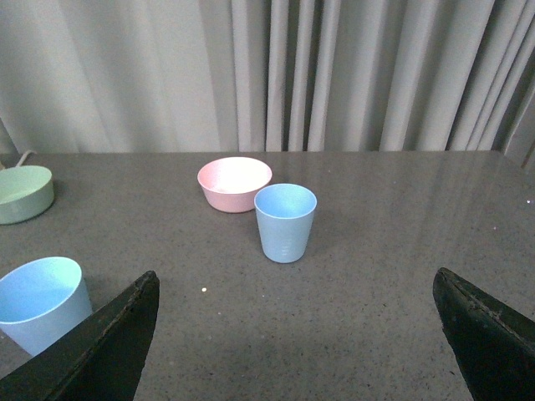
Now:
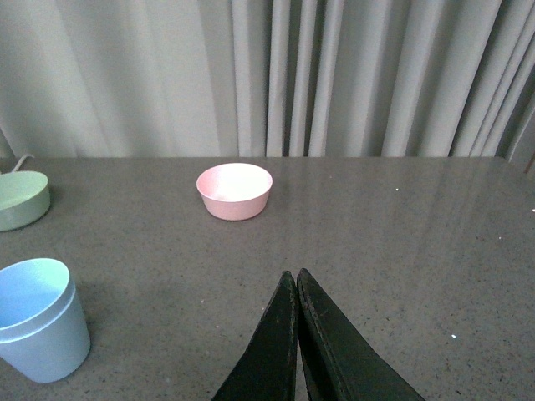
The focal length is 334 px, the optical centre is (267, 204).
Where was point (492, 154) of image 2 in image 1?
[488, 148]
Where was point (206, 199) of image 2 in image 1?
[207, 191]
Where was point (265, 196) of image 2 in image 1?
[264, 189]
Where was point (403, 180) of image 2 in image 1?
[400, 173]
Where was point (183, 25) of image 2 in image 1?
[183, 22]
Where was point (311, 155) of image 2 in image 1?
[310, 150]
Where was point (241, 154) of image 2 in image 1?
[241, 149]
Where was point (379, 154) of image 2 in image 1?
[377, 149]
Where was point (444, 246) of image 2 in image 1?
[440, 236]
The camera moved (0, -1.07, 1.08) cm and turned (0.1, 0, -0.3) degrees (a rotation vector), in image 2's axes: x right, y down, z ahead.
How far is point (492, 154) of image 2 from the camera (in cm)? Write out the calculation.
In image 1: (488, 148)
Lens distortion: small
Without the rotation = (488, 148) rotated by (-0.1, 0, 0.3) degrees = (488, 150)
Shift in x = 488 − 492 = -4 px, too small to triangulate
Estimated depth ≈ 72.2 cm
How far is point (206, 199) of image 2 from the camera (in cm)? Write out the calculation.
In image 1: (207, 191)
Lens distortion: small
Without the rotation = (207, 191) rotated by (-0.1, 0, 0.3) degrees = (207, 191)
Shift in y = 191 − 199 = -8 px, too small to triangulate
Estimated depth ≈ 51.0 cm
